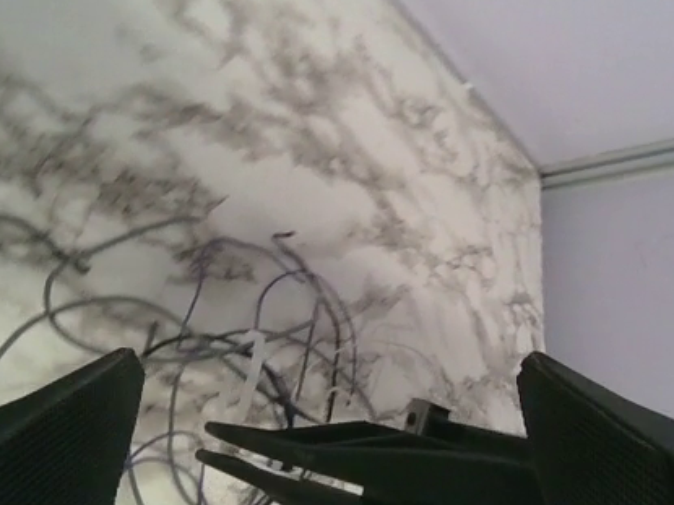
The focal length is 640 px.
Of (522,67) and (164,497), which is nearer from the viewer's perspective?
(164,497)

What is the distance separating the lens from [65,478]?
0.350ft

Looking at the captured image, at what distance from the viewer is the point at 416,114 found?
637mm

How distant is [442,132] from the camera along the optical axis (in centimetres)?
67.9

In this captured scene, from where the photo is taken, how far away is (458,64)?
30.68 inches

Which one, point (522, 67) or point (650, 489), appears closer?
point (650, 489)

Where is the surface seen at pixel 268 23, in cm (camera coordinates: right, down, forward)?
(-4.9, -16.4, 46.4)

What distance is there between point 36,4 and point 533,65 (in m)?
0.610

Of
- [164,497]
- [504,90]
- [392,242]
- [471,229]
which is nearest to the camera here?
[164,497]

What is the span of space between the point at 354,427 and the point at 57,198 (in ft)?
0.587

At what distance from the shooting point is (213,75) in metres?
0.409

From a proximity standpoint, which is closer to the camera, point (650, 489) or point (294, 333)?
point (650, 489)

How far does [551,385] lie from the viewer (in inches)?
4.98

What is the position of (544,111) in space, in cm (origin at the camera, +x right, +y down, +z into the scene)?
(28.1, -19.0, 86.7)

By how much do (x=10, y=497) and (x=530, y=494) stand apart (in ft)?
0.506

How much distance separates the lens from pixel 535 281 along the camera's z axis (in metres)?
0.858

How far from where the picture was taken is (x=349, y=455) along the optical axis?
0.730 ft

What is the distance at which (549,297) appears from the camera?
3.135 feet

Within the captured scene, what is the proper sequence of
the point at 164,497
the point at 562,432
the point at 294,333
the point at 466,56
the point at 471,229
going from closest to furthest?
1. the point at 562,432
2. the point at 164,497
3. the point at 294,333
4. the point at 471,229
5. the point at 466,56

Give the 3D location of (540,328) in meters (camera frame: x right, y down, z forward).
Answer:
(0.274, 0.103, 0.852)

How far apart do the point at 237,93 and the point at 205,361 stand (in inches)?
7.00

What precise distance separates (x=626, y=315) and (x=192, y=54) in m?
0.725

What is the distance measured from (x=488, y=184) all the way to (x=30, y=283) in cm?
58.3
